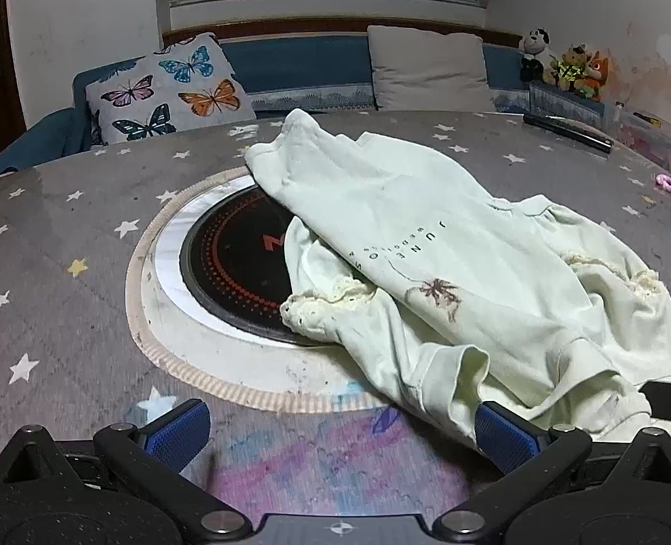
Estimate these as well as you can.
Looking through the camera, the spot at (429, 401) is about 15.8 centimetres away.
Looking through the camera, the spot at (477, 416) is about 13.4 centimetres away.
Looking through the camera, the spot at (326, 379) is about 20.1 centimetres away.
